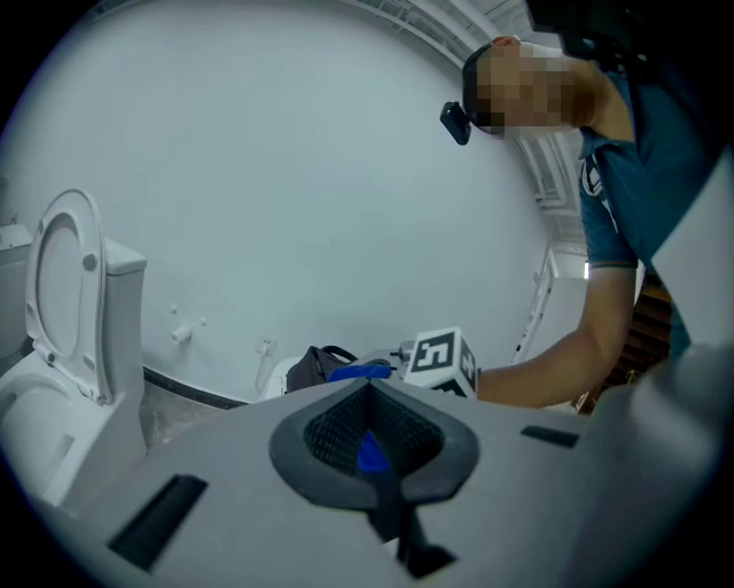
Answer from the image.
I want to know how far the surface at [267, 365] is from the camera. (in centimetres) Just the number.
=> 69.1
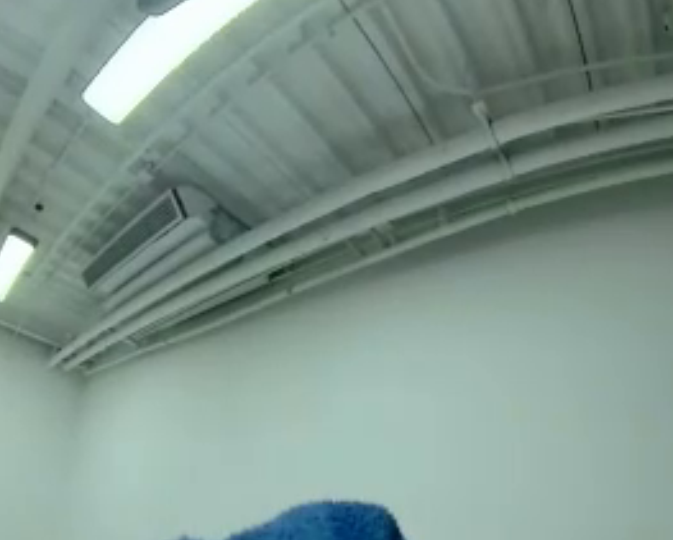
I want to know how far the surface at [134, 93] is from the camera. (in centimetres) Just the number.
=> 130.6
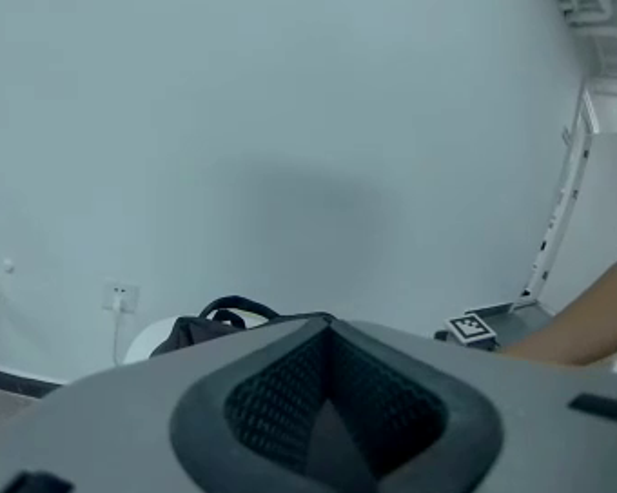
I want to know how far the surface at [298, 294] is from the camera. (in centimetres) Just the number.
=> 83.3
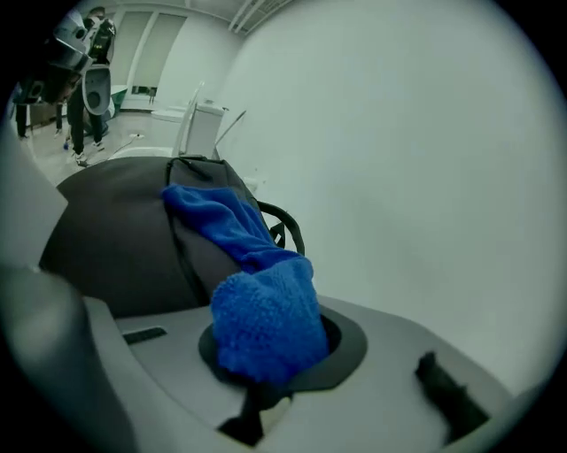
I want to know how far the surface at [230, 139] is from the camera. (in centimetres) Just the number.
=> 113.4
